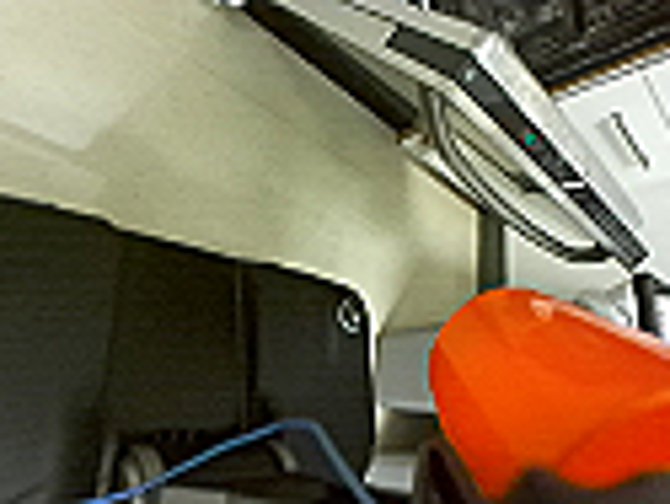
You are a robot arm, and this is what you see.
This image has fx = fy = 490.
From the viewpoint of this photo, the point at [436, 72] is 50 cm away.
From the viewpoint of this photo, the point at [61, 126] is 84 cm away.
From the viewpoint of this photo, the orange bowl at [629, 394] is 11 cm away.
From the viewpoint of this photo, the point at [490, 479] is 12 cm away.
